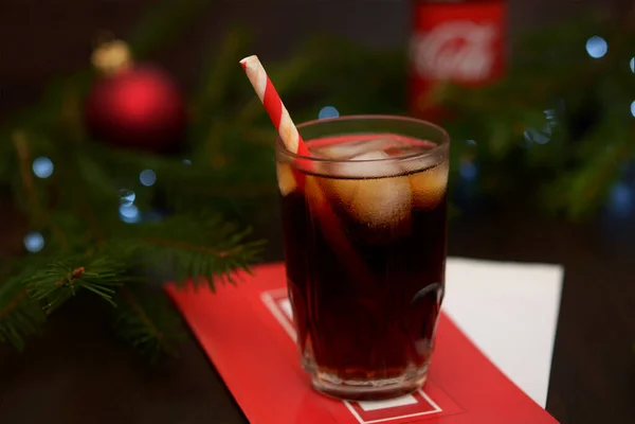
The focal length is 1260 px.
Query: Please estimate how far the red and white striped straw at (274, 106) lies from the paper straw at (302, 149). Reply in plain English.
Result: Roughly 19 mm.
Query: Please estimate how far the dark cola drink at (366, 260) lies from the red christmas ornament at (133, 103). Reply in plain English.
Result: Approximately 271 mm.
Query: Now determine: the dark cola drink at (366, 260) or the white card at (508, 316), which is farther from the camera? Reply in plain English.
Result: The white card is further.
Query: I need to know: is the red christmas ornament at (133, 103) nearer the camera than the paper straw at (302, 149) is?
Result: no
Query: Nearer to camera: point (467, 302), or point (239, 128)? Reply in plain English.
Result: Point (467, 302), I think.
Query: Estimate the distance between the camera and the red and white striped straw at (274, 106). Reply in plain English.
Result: Depth: 461 mm.
